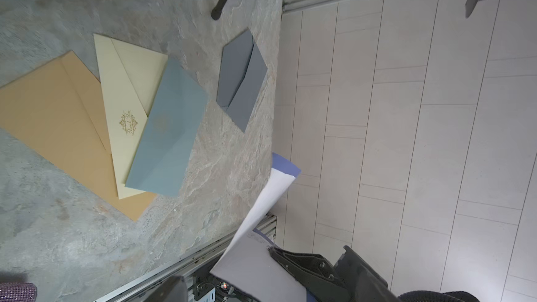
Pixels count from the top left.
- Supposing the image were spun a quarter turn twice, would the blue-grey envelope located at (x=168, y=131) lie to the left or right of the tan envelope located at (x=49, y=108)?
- left
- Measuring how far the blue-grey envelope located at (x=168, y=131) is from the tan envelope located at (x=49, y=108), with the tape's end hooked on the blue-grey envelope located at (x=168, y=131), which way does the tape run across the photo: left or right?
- left
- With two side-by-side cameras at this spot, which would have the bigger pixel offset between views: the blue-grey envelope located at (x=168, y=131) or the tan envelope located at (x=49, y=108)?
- the tan envelope
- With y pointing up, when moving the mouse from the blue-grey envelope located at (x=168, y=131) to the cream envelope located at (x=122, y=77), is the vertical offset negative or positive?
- positive
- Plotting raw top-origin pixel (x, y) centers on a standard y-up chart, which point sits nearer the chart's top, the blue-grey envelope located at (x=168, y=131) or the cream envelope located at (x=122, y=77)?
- the blue-grey envelope
